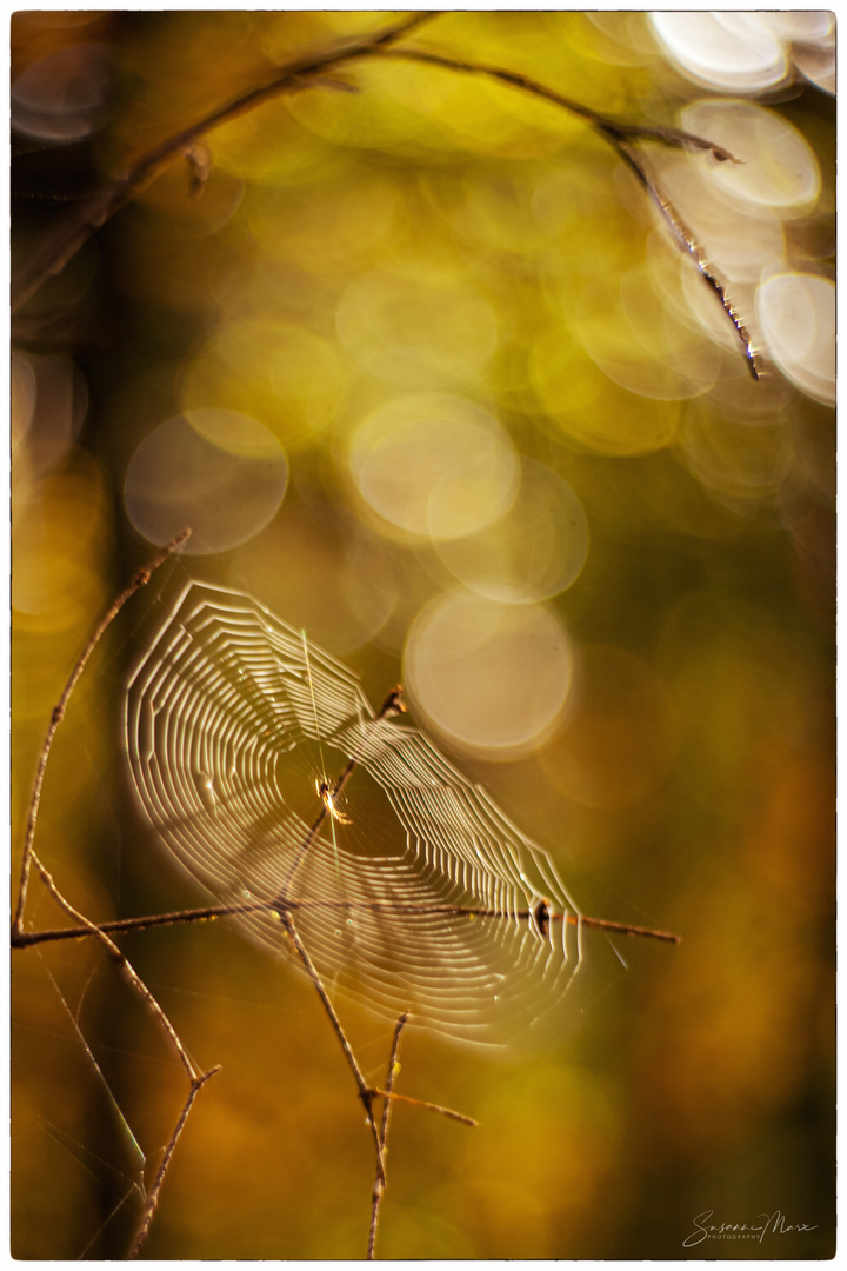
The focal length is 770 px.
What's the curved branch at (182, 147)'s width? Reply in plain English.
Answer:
0.6 cm or so.
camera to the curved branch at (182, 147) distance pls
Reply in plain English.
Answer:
That's 18.6 cm.
